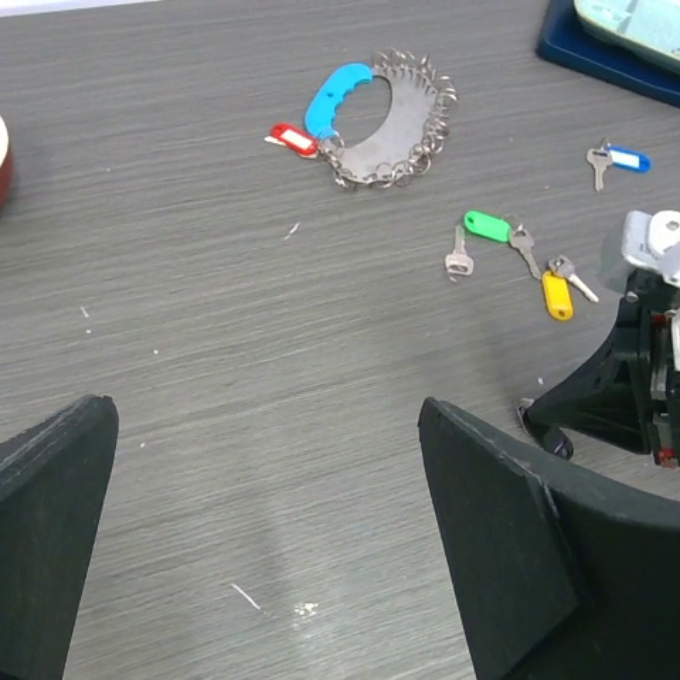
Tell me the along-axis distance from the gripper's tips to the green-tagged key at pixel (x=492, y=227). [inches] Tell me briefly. Roughly 12.3 inches.
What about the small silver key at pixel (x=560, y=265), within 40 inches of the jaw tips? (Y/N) Y
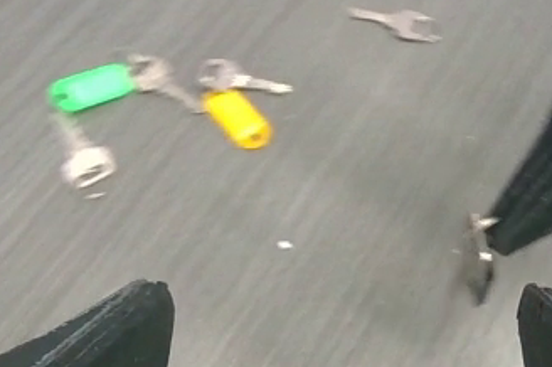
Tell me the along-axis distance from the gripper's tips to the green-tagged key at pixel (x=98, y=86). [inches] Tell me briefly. Roughly 8.8 inches.
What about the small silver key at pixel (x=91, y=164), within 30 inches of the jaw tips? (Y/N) Y
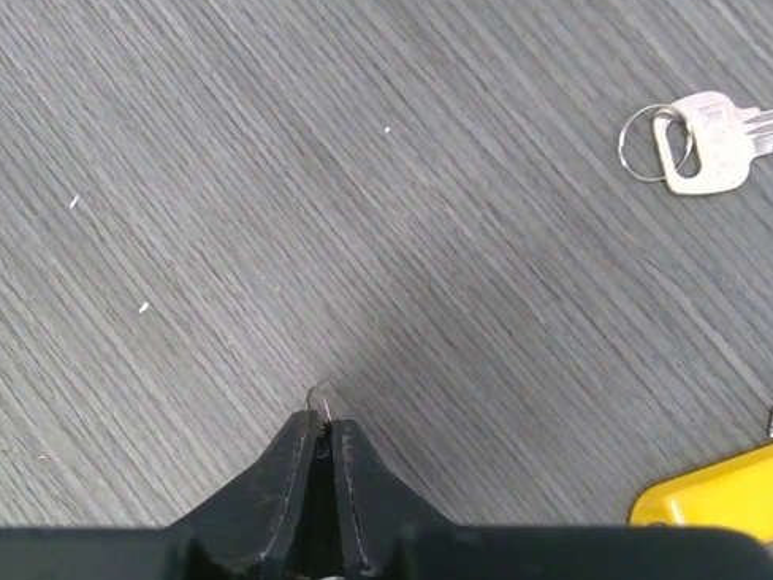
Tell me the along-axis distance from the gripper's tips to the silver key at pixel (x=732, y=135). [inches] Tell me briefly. Roughly 2.1 inches.
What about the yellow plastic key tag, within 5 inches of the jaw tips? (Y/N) Y
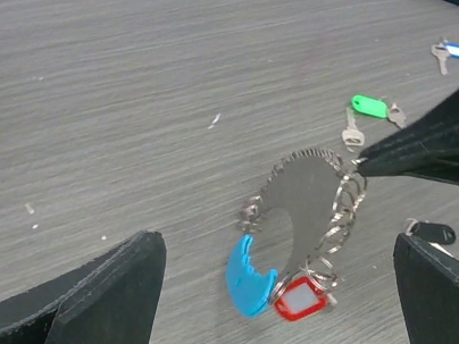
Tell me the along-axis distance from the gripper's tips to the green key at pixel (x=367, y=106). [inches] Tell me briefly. Roughly 12.1 inches.
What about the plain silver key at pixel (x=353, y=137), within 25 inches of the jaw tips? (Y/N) Y
